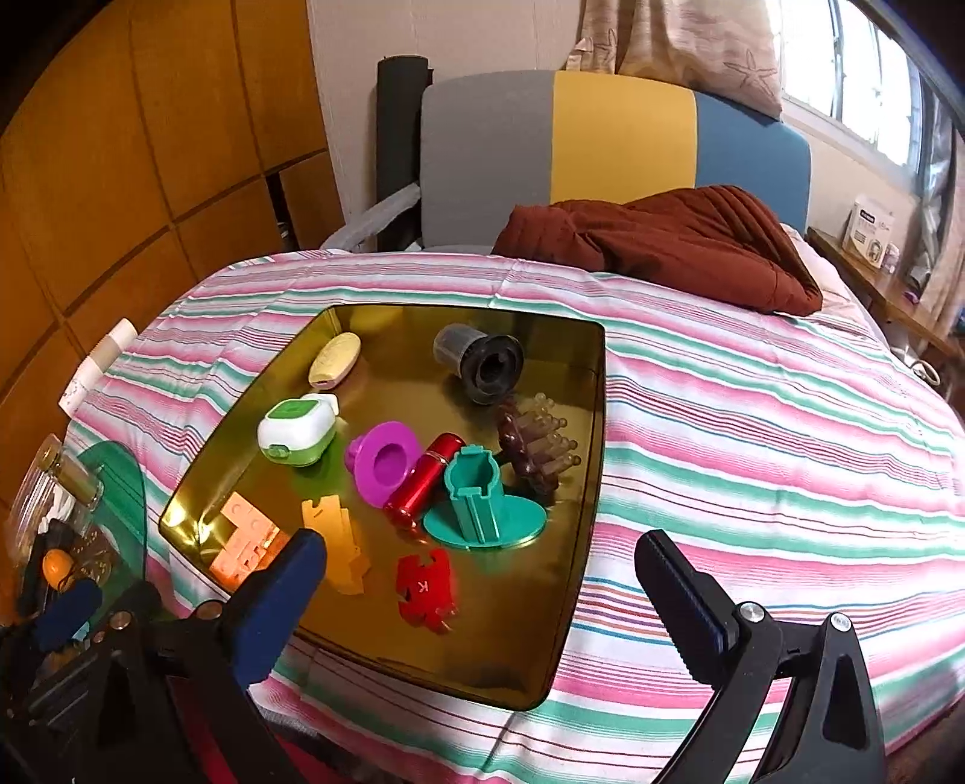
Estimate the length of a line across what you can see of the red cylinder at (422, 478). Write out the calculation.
Actual span ≈ 6.9 cm
Edges: (395, 522), (451, 433)
Apparent span = √((451 - 395)² + (522 - 433)²) = 105 px
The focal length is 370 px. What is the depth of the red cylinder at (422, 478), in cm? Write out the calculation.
Distance = focal length × actual span / apparent span = 370 × 6.9 / 105 = 24.3 cm
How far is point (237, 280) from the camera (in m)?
0.574
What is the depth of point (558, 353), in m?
0.311
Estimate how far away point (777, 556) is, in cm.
18.7
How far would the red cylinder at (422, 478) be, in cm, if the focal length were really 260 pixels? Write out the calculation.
Distance = focal length × actual span / apparent span = 260 × 6.9 / 105 = 17.1 cm
